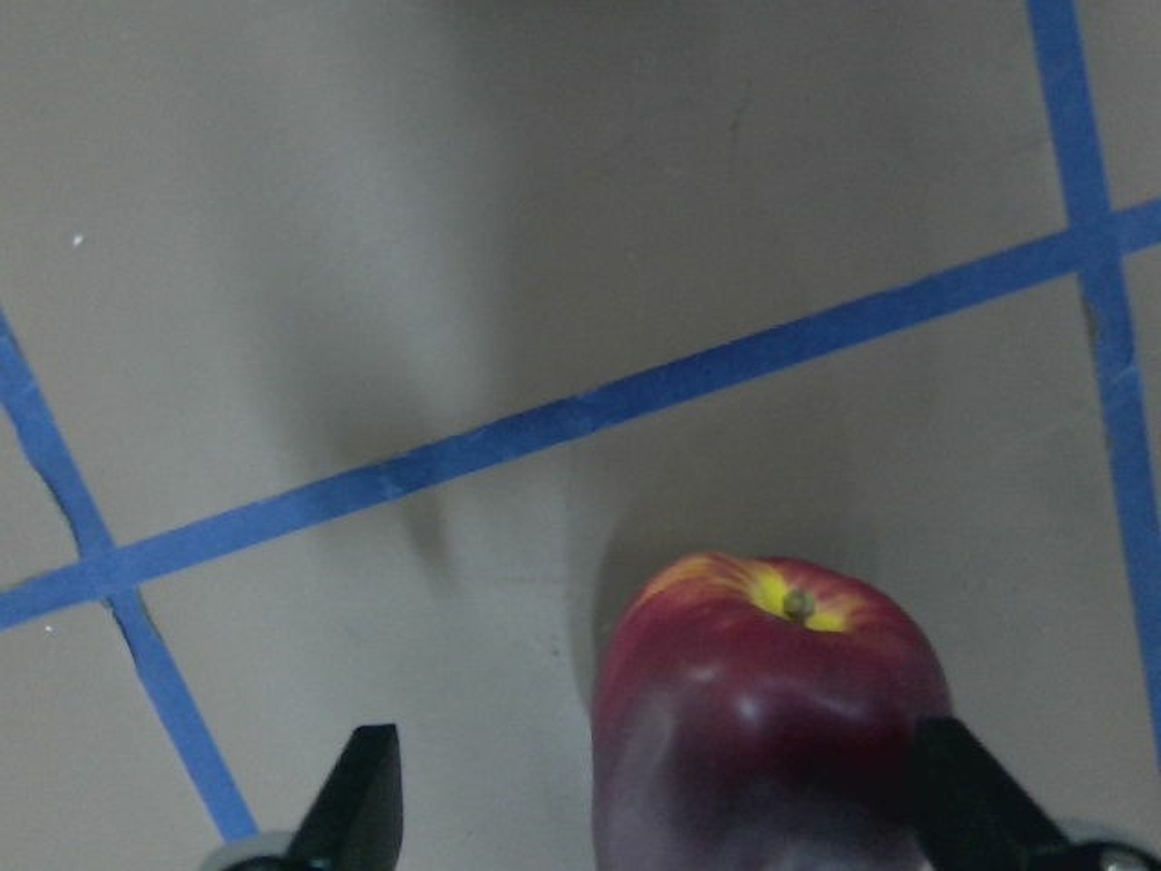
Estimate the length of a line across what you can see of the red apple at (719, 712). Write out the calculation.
Physical size ~ 7.8 cm
Edge pixels: (594, 712), (949, 712)
Size in the image = 949 - 594 = 355 px
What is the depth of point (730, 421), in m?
0.193
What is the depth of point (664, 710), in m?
0.151
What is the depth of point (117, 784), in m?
0.210
